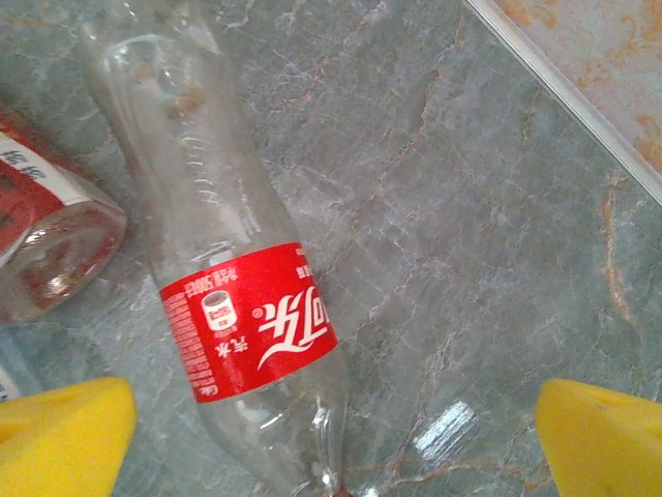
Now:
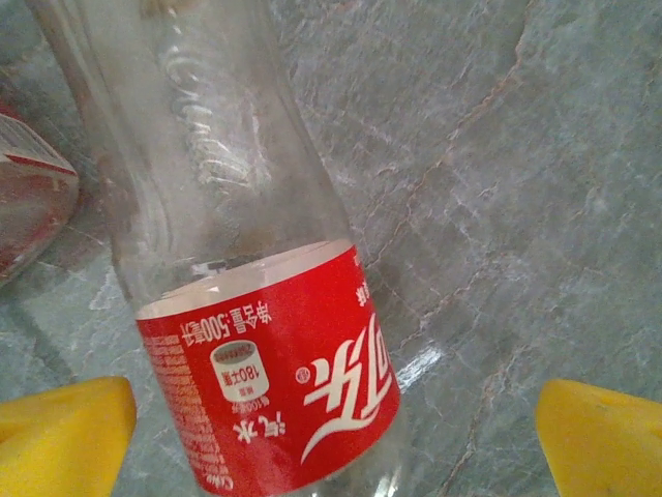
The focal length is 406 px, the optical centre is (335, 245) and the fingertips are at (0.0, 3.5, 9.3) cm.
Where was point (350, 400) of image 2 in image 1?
[290, 333]
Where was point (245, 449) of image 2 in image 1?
[223, 362]
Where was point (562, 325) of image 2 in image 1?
[485, 313]
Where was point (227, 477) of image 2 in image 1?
[213, 385]
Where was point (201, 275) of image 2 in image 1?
[196, 255]
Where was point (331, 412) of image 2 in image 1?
[277, 338]
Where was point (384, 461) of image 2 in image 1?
[321, 388]
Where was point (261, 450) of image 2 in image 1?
[233, 361]
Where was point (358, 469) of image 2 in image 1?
[302, 390]
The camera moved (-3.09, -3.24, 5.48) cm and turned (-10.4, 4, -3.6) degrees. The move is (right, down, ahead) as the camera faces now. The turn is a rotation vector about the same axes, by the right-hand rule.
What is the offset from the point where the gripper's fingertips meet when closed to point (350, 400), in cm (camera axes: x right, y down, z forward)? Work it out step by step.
Same point in image 1: (290, 333)
Lens distortion: small
With the camera's turn undone = (290, 333) rotated by (10.4, -4, 3.6) degrees = (259, 255)
Shift in y = 255 - 400 = -145 px
Pixels from centre = 255 - 245 = 10 px
Depth = (focal length * move down - pixels from centre * move ahead) / shift = (406 * (-3.24) - 10 * 5.48) / (-145) = (-1315.44 - 54.8) / (-145) = -1370.24 / (-145) = 9.4 cm
Right of the camera = (x - centre x) * depth / focal length = (350 - 335) * 9.4 / 406 = 0.3 cm
Down from the camera = (y - centre y) * depth / focal length = (400 - 245) * 9.4 / 406 = 3.6 cm
Offset = (right, down, depth) - fingertips = (0.3, 3.6, 9.4) - (0.0, 3.5, 9.3) = (0.3, 0.1, 0.1) cm
Between the fingers? yes
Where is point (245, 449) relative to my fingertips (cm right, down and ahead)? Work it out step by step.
Same point in image 1: (223, 362)
Lens distortion: small
With the camera's turn undone = (223, 362) rotated by (10.4, -4, 3.6) degrees = (191, 279)
Shift in y = 279 - 449 = -170 px
Pixels from centre = 279 - 245 = 34 px
Depth = (focal length * move down - pixels from centre * move ahead) / shift = (406 * (-3.24) - 34 * 5.48) / (-170) = (-1315.44 - 186.32) / (-170) = -1501.76 / (-170) = 8.8 cm
Right of the camera = (x - centre x) * depth / focal length = (245 - 335) * 8.8 / 406 = -2.0 cm
Down from the camera = (y - centre y) * depth / focal length = (449 - 245) * 8.8 / 406 = 4.4 cm
Offset = (right, down, depth) - fingertips = (-2.0, 4.4, 8.8) - (0.0, 3.5, 9.3) = (-2.0, 0.9, -0.5) cm
Between the fingers? maybe
